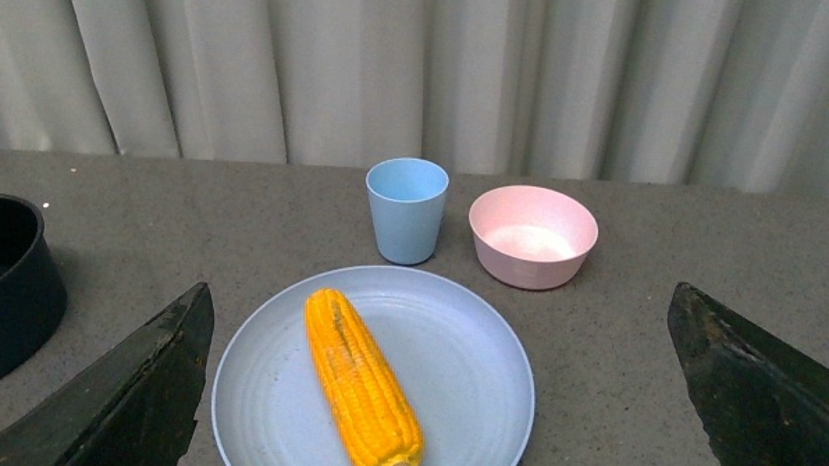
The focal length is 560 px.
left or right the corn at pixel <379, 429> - left
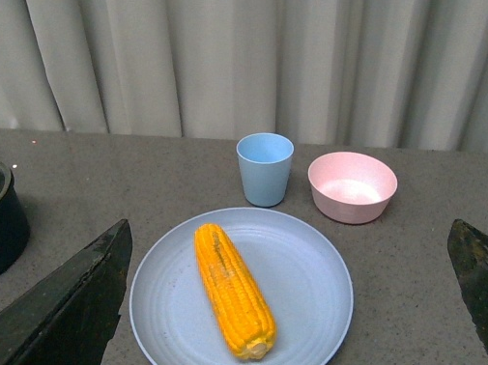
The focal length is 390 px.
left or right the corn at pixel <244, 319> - left
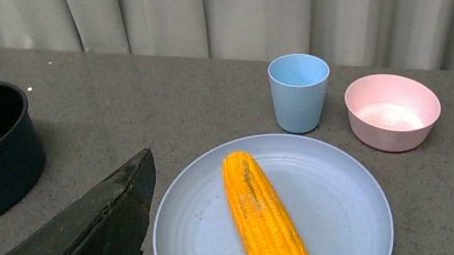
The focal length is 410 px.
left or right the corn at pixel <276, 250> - left
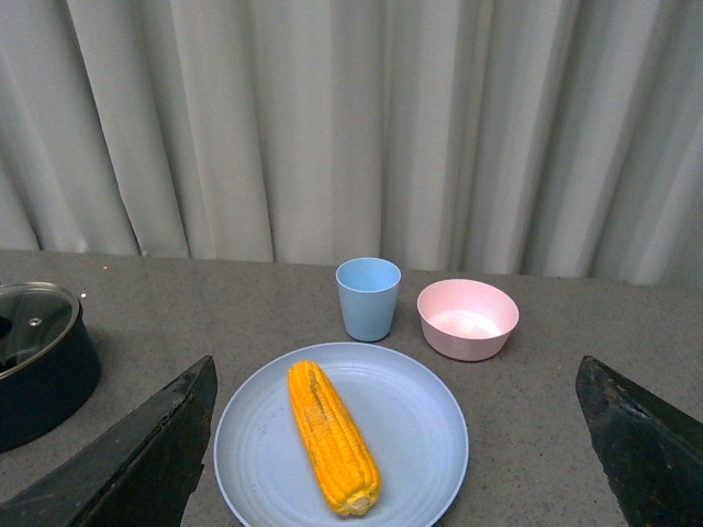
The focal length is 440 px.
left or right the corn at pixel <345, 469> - left
